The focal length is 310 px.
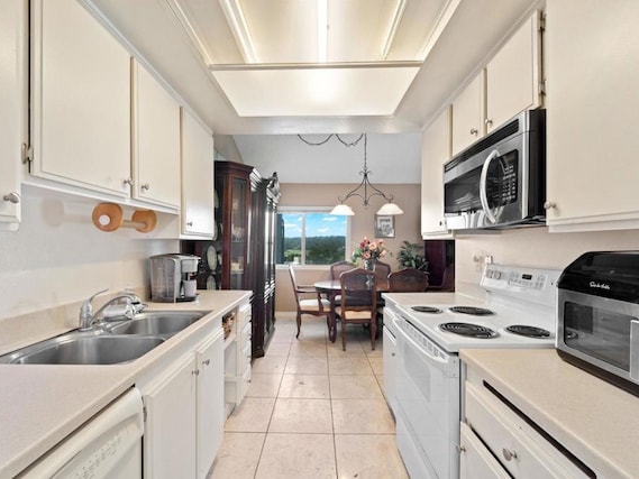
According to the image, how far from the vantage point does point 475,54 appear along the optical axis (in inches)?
62.6

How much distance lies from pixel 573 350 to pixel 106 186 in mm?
1860

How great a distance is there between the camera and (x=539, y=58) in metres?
1.19

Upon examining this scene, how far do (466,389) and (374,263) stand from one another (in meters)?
3.19

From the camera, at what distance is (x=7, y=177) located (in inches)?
33.4

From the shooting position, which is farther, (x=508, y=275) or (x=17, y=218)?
(x=508, y=275)

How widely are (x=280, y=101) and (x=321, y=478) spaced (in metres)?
2.48

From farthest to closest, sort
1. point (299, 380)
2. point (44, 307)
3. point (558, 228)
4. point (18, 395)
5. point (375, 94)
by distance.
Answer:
point (299, 380), point (375, 94), point (44, 307), point (558, 228), point (18, 395)

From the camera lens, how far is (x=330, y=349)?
3.81 m

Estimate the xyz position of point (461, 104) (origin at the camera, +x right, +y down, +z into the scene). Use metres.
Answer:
(0.85, -0.81, 1.85)

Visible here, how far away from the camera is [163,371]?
116cm

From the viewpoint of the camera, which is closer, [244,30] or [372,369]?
[244,30]

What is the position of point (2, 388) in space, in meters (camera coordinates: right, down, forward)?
(-0.85, 0.40, 0.81)

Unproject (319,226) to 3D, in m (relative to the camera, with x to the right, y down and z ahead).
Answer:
(0.00, -0.25, 5.75)

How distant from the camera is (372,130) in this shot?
2.71 m

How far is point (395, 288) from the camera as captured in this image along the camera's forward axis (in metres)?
3.71

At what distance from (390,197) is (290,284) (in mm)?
2413

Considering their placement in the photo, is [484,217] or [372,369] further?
[372,369]

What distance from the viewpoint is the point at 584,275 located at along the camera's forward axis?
1.02 m

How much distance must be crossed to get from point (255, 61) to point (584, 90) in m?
1.70

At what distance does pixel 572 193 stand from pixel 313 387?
98.3 inches

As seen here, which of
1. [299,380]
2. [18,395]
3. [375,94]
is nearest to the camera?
[18,395]

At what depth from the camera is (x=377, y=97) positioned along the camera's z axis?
7.22 ft
